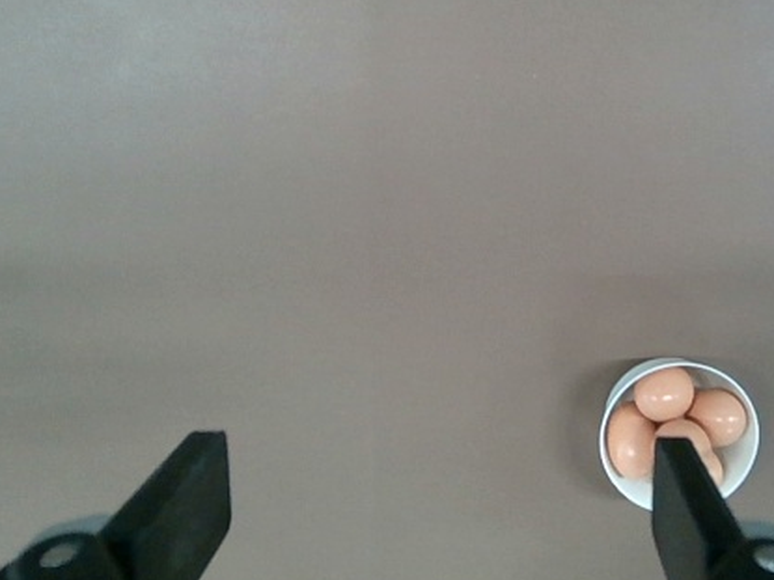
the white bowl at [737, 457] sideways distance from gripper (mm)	right 193
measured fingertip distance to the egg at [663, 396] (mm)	386
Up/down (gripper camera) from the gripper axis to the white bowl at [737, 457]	down
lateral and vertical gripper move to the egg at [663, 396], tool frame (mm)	right 134; down 128
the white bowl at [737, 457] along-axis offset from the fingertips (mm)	345
